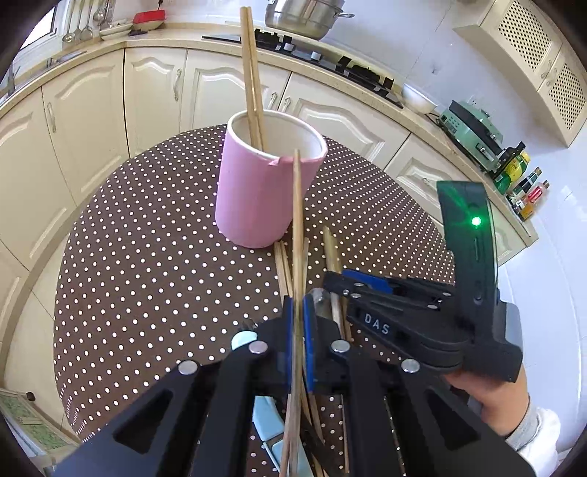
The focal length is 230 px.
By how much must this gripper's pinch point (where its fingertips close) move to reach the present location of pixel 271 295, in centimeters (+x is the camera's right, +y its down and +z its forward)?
(-2.3, 1.3, 8.2)

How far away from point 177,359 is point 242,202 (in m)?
0.142

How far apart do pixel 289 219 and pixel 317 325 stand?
0.134 m

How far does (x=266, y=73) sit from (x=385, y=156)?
49.1cm

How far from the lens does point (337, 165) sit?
377 millimetres

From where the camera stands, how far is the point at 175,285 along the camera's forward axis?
183 millimetres

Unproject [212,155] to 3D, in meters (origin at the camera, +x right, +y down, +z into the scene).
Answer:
(-0.117, -0.127, 0.285)

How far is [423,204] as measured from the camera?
77.4 cm

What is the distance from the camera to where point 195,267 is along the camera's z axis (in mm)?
199

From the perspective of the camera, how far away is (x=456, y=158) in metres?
0.580

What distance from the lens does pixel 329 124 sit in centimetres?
66.5

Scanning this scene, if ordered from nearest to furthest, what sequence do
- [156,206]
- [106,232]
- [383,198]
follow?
[106,232], [156,206], [383,198]

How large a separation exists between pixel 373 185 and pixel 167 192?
13.09 inches

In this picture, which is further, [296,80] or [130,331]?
[296,80]

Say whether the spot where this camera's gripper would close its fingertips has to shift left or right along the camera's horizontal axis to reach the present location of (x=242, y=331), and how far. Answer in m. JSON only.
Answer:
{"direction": "left", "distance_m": 0.045}

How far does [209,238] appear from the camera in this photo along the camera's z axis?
0.725ft

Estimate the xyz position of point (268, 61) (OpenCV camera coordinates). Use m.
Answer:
(-0.086, -0.585, 0.537)

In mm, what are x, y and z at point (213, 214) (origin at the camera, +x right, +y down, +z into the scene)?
(-91, -34, 238)

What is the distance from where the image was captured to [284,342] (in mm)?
86

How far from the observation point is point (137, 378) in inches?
4.95

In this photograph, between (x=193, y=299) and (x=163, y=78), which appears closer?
(x=193, y=299)

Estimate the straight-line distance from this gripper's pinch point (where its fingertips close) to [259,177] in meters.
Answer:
0.090

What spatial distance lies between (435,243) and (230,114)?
2.629 ft

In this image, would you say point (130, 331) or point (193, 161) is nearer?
point (130, 331)

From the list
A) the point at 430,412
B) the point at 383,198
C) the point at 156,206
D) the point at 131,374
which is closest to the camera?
the point at 430,412

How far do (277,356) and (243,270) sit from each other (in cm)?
14.4

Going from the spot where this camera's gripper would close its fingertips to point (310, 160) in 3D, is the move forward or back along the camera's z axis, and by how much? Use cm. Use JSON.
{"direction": "forward", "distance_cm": 2.6}
